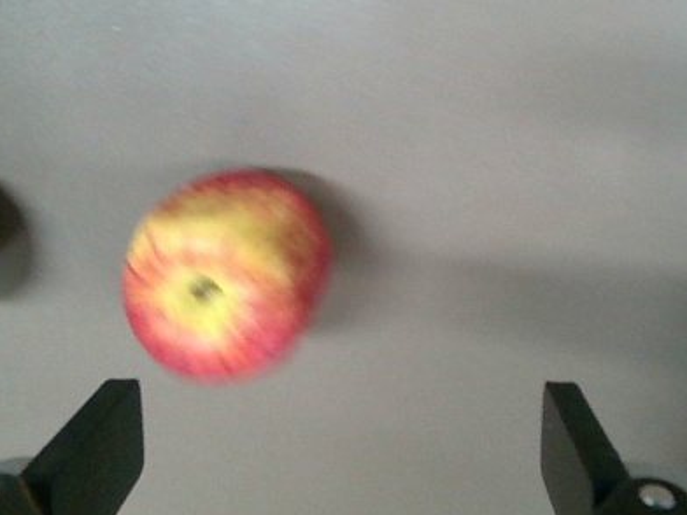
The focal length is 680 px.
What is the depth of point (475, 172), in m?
0.268
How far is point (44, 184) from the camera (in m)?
0.301
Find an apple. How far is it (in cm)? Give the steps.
Location: (226, 272)
Endpoints: (140, 342), (317, 209)
Size in the image = √((317 - 140)² + (342 - 209)²) = 221 px
True size ≈ 7.8 cm
Depth = focal length × true size / size in the image = 680 × 7.8 / 221 = 24.0 cm
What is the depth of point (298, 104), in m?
0.274
